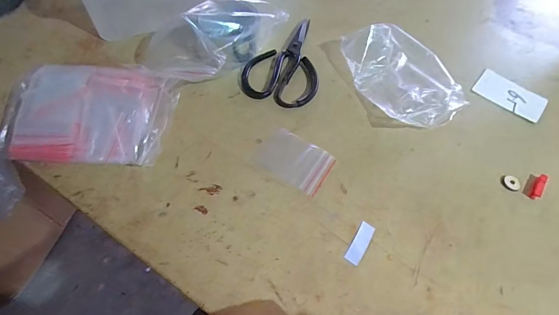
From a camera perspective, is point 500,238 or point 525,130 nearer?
point 500,238

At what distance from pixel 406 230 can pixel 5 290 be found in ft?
3.743

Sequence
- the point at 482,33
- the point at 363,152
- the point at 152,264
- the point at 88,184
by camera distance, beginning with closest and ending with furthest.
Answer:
the point at 152,264, the point at 88,184, the point at 363,152, the point at 482,33

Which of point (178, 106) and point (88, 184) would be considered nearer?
point (88, 184)

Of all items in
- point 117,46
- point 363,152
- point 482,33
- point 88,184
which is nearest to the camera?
point 88,184

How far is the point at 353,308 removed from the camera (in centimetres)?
31.6

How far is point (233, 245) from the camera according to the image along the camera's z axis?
13.22 inches

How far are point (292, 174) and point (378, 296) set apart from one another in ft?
0.509

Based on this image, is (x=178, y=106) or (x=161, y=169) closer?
(x=161, y=169)

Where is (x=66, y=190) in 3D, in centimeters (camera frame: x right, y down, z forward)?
(-23.3, 3.6, 34.6)

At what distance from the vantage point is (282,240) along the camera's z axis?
0.344 metres

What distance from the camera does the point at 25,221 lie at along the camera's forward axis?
0.910 meters

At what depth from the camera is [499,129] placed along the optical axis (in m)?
0.450

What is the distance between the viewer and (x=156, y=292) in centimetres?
99.2

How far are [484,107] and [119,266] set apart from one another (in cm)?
106.7

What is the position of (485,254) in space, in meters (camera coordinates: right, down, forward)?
(0.217, 0.103, 0.358)

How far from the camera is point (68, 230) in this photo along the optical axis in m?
1.047

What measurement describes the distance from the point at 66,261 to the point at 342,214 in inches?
39.44

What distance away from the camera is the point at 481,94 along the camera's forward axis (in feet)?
1.576

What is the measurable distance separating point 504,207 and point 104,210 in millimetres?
446

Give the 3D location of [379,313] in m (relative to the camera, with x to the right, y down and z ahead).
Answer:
(0.094, 0.148, 0.317)

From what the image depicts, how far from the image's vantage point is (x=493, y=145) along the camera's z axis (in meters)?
0.435

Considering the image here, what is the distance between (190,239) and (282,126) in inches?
7.03
